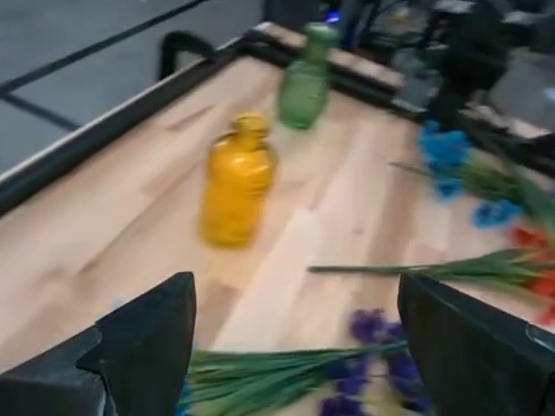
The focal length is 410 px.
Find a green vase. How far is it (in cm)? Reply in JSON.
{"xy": [304, 82], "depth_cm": 56.0}
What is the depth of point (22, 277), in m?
0.337
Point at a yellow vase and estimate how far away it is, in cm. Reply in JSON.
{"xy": [243, 158], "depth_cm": 35.1}
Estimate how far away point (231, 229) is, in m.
0.389
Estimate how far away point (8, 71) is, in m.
2.097
